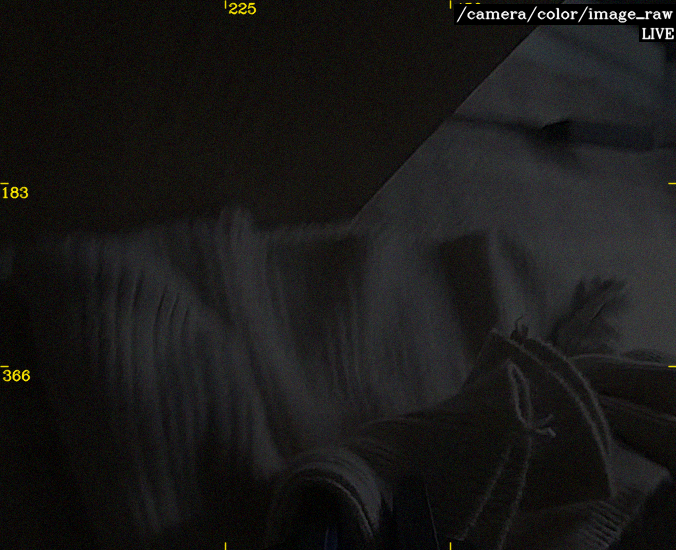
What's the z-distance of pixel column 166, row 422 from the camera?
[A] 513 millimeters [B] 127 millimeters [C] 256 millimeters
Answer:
[B]
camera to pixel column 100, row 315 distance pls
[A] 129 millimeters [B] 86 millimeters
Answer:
[A]
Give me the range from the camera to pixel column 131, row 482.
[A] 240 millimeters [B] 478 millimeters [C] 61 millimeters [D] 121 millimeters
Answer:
[D]
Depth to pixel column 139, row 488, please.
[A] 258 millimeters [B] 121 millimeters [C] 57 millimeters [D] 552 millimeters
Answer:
[B]
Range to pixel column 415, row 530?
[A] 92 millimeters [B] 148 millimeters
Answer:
[A]
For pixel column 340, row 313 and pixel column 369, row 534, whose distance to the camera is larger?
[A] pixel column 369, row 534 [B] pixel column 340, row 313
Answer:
[B]
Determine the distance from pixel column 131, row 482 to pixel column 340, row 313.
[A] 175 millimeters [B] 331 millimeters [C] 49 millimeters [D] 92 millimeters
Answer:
[D]
